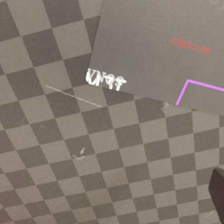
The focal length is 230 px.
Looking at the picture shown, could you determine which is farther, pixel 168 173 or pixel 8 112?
pixel 168 173

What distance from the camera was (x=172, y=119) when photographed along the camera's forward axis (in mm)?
133

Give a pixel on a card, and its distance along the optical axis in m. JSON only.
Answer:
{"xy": [180, 47], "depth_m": 0.112}

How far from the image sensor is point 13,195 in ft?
0.516

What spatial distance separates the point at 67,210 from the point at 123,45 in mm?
125

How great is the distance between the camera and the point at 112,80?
0.390 ft

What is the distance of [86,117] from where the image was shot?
130 millimetres

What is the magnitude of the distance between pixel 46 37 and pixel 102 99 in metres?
0.042

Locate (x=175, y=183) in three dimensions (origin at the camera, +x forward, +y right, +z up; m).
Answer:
(0.158, 0.044, -0.050)

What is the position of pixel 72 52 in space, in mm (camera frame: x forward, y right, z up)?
(112, -20, 29)

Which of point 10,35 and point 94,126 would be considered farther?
point 94,126

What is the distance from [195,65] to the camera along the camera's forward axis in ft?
0.384

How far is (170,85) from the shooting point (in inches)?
4.80

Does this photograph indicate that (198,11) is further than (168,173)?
No

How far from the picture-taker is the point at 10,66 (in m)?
0.114

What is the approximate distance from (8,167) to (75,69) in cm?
8.0

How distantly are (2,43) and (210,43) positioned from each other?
0.329ft

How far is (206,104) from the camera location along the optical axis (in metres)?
0.128
